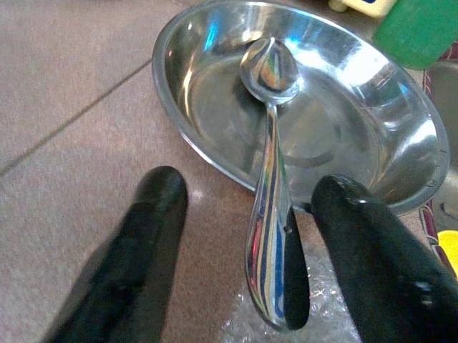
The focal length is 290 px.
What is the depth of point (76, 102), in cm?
15.1
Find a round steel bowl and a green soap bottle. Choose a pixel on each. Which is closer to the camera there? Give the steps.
Round steel bowl: pixel (360, 121), depth ≈ 19.2 cm
Green soap bottle: pixel (418, 28), depth ≈ 23.8 cm
Depths: 19.2 < 23.8
Closer to the camera: round steel bowl
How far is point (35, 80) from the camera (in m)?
0.15
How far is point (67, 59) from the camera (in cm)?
16.6
